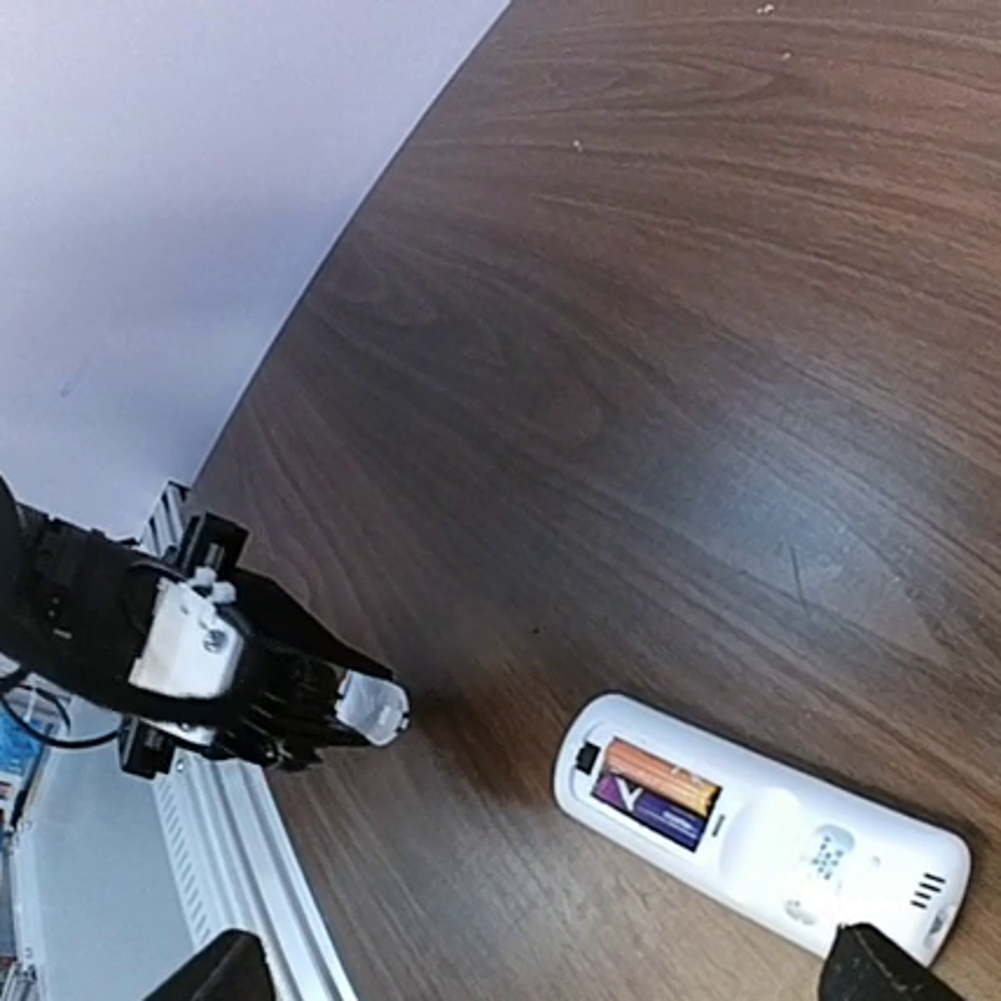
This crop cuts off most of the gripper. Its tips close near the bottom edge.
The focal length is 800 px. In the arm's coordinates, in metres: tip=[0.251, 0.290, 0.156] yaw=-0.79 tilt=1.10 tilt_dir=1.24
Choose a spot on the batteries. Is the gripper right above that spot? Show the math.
Batteries: at (653, 789)
Going straight down, the gripper lands at: (897, 941)
Error right in the picture ≈ -0.065 m
Error up in the picture ≈ 0.056 m
Picture right, in the arm's axes = (cos(yaw), sin(yaw)) = (cos(-0.79), sin(-0.79)) = (0.704, -0.710)
Picture up, in the arm's axes = (-sin(yaw), cos(yaw)) = (0.710, 0.704)
Move = error right × picture right + error up × picture up = -0.065 × (0.704, -0.710) + 0.056 × (0.710, 0.704) = (-0.006, 0.086) m
Target = tip + move = (0.251, 0.290) + (-0.006, 0.086) = (0.245, 0.376) m
Length of the move = √((-0.006)² + 0.086²) = 0.086 m
Lined up (within 0.02 m)? 0.086 ≥ 0.02, so no
